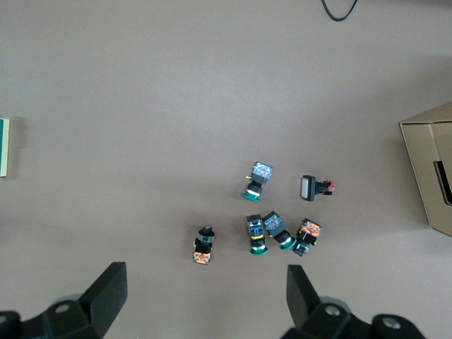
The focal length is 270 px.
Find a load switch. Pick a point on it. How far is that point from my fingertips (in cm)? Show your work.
Where the fingertips would meet: at (209, 270), depth ≈ 16.4 cm
Load switch: at (3, 147), depth ≈ 55.5 cm
Ahead = object depth − fingertip depth = 55.5 − 16.4 = 39.1 cm
Right of the fingertips ≈ -44.8 cm
Down from the fingertips ≈ -10.8 cm
Total distance = √(ahead² + right² + down²) = √(39.1² + (-44.8)² + (-10.8)²) = 60.4 cm
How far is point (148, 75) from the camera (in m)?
0.55
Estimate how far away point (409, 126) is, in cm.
53.7
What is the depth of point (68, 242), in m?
0.59
